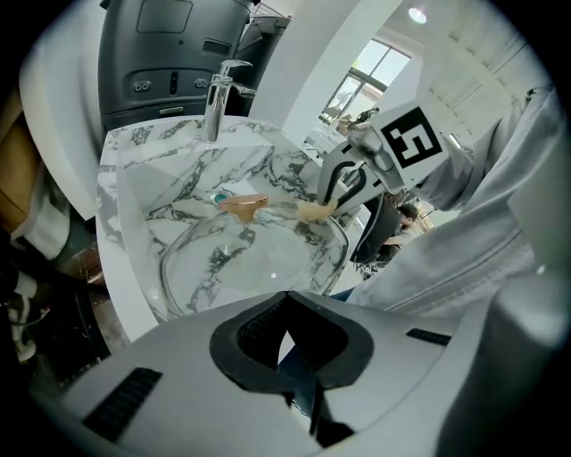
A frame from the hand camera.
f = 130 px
Question: Give the depth of the spot at (277, 299) relative to the camera. Give it in mm. Digits only.
Answer: 95

Question: What's the camera depth reading for the spot at (166, 278) in mm? Digits only.
Answer: 199

Question: What is the Euclidean distance between the spot at (166, 278) and the spot at (323, 147) in mm? Digits only.
Answer: 826

Question: How far away from the viewer does the spot at (323, 147) sit in mm? Digits only.
Answer: 658

Question: Which has the larger depth value, the spot at (318, 114) or the spot at (259, 131)?
Answer: spot at (318, 114)

